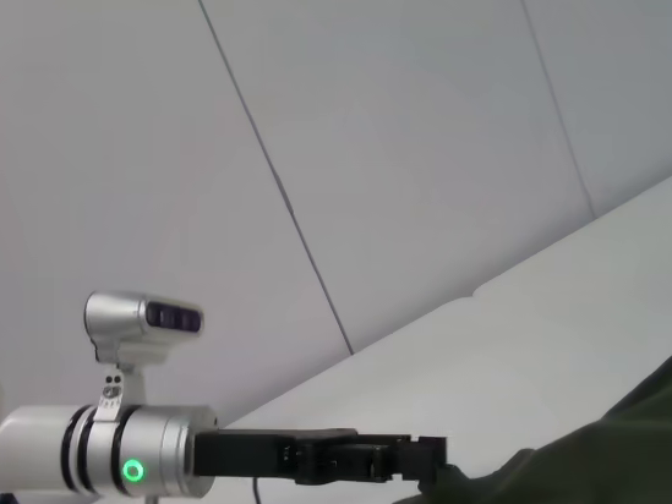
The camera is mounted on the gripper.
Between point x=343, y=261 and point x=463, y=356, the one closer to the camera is point x=463, y=356.
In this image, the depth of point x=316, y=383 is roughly 33.5 inches.
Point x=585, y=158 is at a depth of 39.6 inches.
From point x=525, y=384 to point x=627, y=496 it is 8.3 inches.
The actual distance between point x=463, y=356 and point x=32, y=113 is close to 20.0 inches.
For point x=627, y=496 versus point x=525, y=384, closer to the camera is point x=627, y=496.
